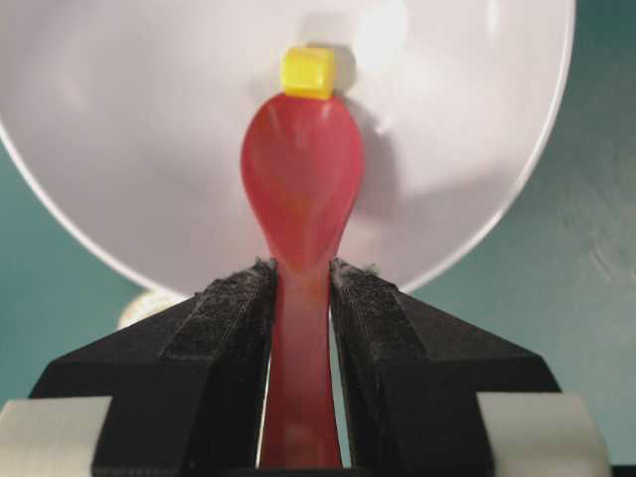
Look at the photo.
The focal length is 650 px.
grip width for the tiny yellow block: 1.7 centimetres.
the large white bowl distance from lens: 20.1 centimetres.
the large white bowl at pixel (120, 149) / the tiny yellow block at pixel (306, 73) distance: 6.2 centimetres.
